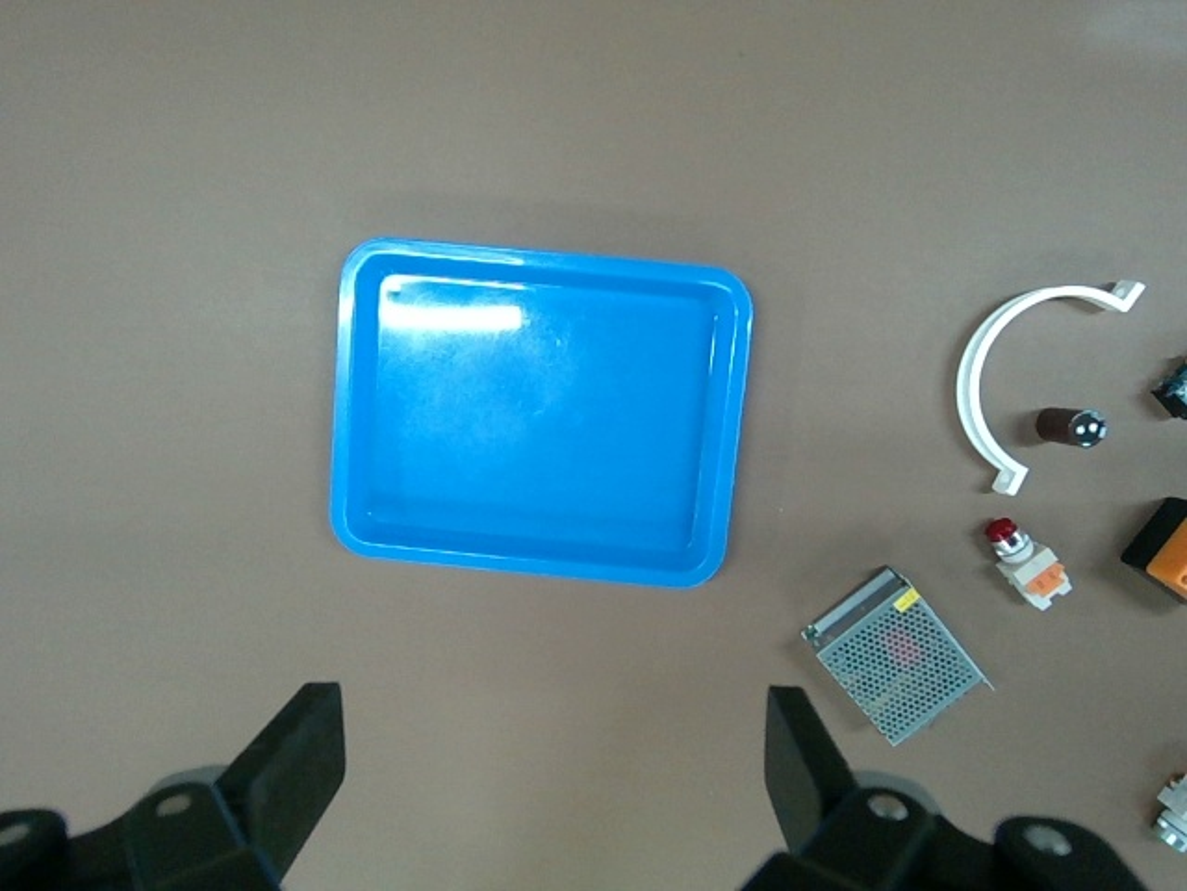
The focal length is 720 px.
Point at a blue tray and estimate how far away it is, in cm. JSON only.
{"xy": [538, 407], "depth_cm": 61.6}
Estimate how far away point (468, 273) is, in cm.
59.3
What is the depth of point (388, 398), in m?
0.62
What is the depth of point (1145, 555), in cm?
61.1
